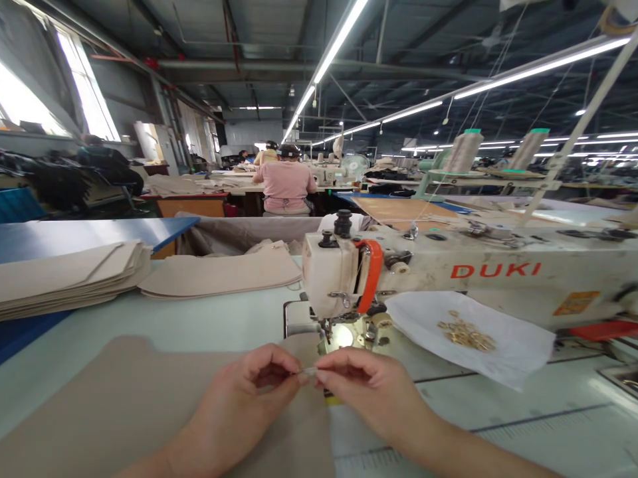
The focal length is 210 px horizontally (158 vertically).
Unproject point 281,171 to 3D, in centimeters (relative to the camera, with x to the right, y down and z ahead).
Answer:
(-26.0, -63.0, 147.7)

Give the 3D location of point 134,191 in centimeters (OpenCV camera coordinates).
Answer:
(-279.7, -95.8, 320.9)

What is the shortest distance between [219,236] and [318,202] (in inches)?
51.68

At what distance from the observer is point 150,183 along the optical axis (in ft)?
4.965

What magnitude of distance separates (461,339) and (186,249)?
1.087 m

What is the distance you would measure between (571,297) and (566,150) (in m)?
0.500

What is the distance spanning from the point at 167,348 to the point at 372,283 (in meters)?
0.304

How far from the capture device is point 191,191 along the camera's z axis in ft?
5.316

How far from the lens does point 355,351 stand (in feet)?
0.749

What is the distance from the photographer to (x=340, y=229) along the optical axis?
237 mm

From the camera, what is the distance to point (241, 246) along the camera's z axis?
105.5cm

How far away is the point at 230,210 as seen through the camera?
1680mm

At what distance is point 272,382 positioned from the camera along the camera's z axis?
230mm

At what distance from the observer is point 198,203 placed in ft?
5.087

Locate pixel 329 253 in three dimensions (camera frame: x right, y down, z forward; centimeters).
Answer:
(1.0, 1.8, 20.5)

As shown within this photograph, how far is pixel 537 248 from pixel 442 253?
11.7 centimetres

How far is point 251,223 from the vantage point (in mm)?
1020
